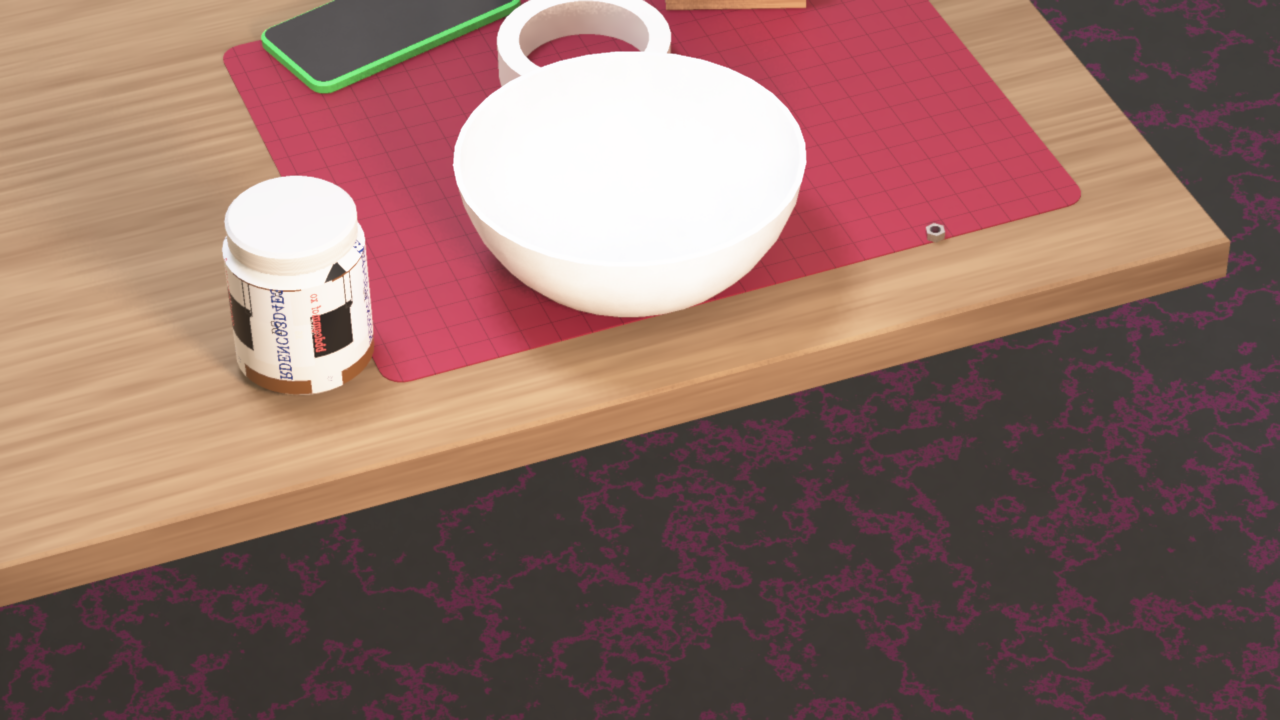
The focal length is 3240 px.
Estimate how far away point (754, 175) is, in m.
1.76
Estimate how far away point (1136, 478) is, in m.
2.78
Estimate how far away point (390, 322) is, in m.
1.73
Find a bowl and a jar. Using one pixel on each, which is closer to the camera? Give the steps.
Bowl: at (630, 179), depth ≈ 179.4 cm
Jar: at (298, 285), depth ≈ 162.8 cm
Compare the depths: 162.8 < 179.4
Answer: jar
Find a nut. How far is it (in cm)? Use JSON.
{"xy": [935, 232], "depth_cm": 177.4}
